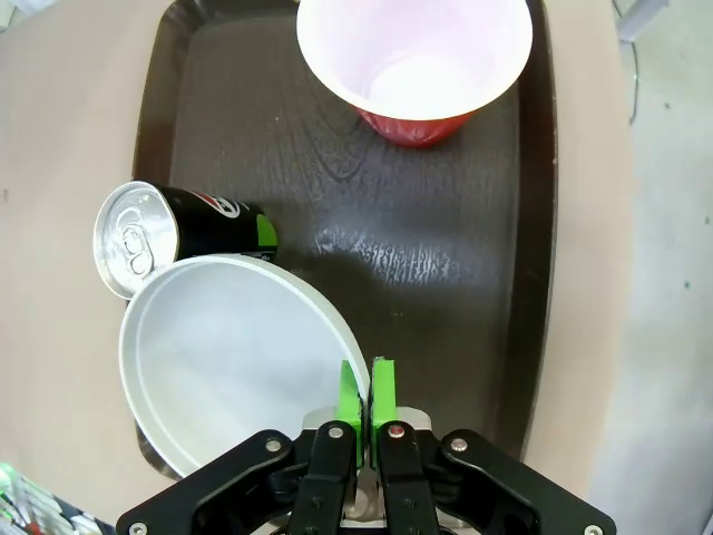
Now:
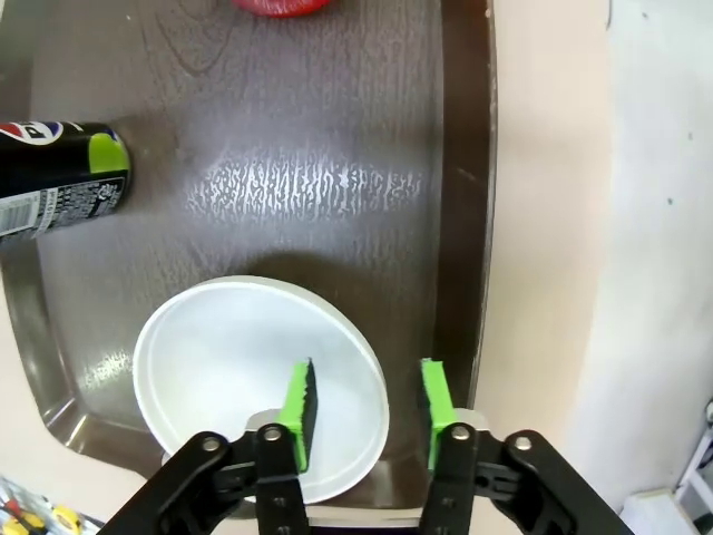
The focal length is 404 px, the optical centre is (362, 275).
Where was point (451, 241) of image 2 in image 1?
[518, 319]
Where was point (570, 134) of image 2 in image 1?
[602, 244]
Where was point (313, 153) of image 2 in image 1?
[425, 251]
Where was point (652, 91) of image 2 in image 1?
[672, 181]
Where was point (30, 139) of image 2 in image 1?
[223, 212]
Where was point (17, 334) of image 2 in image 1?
hidden
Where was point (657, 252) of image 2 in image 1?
[674, 334]
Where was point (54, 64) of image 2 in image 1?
[199, 141]
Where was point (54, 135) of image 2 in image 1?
[236, 211]
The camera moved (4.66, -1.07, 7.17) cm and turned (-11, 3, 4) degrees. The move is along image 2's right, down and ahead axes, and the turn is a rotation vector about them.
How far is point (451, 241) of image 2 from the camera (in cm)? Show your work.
Same point in image 1: (518, 319)
Lens distortion: too large to triangulate
Depth by eye ≈ 17.8 cm
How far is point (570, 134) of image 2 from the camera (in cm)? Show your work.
Same point in image 1: (602, 244)
Lens distortion: too large to triangulate
Depth by eye ≈ 16.8 cm
